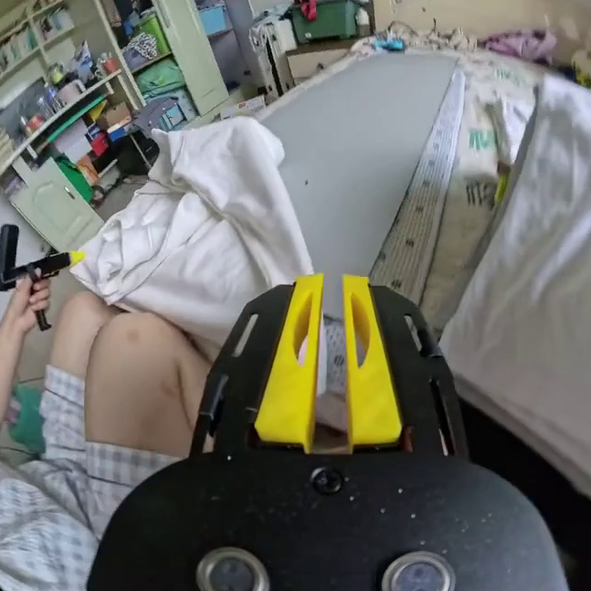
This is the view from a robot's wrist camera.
1. From the camera, how far is the surface at (284, 115)?
Around 61.0 cm
2. Quick one: depth of the surface at (369, 223)?
Around 32.9 cm
3. Which is nearest the camera out of the surface at (445, 201) and the surface at (419, 136)?
The surface at (445, 201)
4. Estimate how far from the lens the surface at (418, 114) is.
Around 47.8 cm
5. Please determine whether the surface at (121, 138) is closer to the camera than the surface at (448, 71). Answer yes or no.
No
6. How far apart, point to point, are the surface at (121, 138) and the surface at (448, 71)?
Around 232.4 cm
7. how far apart the surface at (445, 201) and the surface at (419, 136)
Around 20.8 cm
